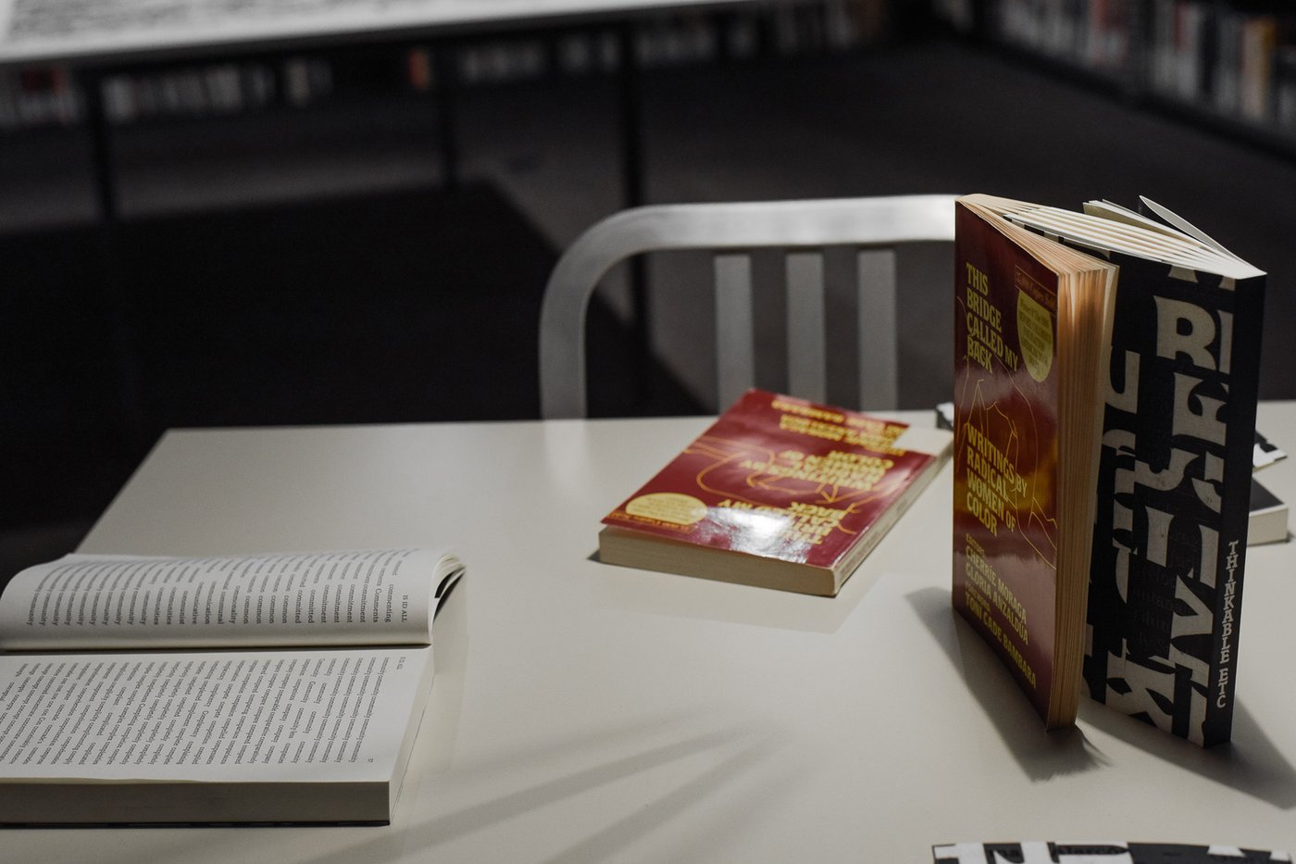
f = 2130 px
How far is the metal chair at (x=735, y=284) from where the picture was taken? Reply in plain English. Approximately 56.2 in.
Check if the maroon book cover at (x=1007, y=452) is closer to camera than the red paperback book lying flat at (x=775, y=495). Yes.
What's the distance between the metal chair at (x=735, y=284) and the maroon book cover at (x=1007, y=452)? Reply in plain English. ~18.5 in
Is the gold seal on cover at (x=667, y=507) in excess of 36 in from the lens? Yes.
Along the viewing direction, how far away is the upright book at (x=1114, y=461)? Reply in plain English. Depth: 37.6 in.
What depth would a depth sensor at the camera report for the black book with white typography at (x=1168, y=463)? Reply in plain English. Looks like 36.7 in.
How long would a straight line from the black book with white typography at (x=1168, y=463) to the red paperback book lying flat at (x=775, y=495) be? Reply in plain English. Close to 11.2 in.
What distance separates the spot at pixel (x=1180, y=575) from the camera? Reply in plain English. Roughly 37.1 in from the viewpoint.
